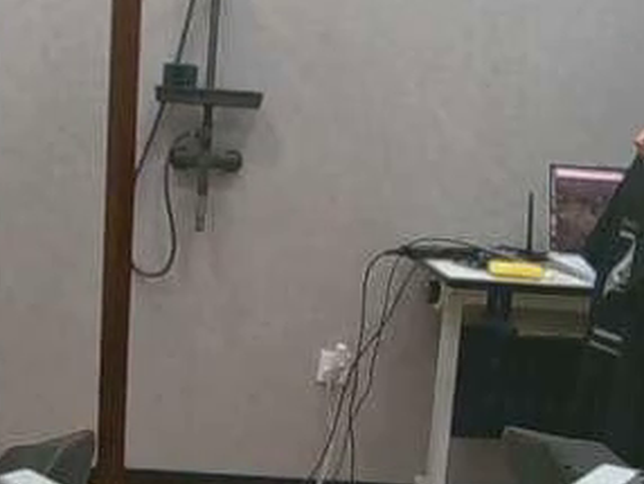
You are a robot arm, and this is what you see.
### Distance of pixel (239, 122) from the lens? Tell me briefly.
Close to 7.9 feet.

### Please tell me the depth of pixel (618, 151) as seen from the camera. Tell me briefly.
The depth is 8.2 feet.

### Please tell me the depth of pixel (370, 142) as seen from the camera. Tell me briefly.
The depth is 8.1 feet.

### depth from camera for pixel (55, 392)
Tell me briefly.
8.1 feet.

### Find the depth of pixel (552, 156). Tell me briefly.
It's roughly 8.2 feet from the lens.

### I'd like the distance from the camera to pixel (14, 79). Tell me briefly.
Looks like 7.7 feet.

### Looking at this photo, what's the depth of pixel (419, 158)? Tell me briefly.
It's 8.1 feet away.

